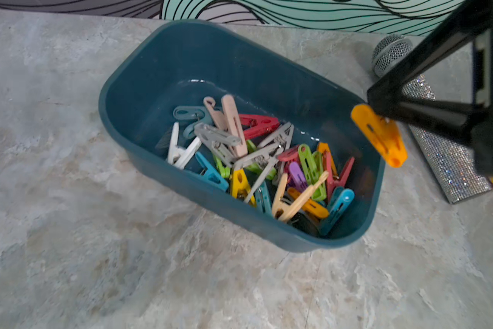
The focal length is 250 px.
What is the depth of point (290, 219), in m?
0.253
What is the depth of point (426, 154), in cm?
31.9
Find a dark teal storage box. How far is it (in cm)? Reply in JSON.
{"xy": [193, 60], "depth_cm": 28.3}
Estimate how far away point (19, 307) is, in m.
0.196
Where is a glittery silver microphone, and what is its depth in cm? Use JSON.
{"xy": [450, 158], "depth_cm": 29.7}
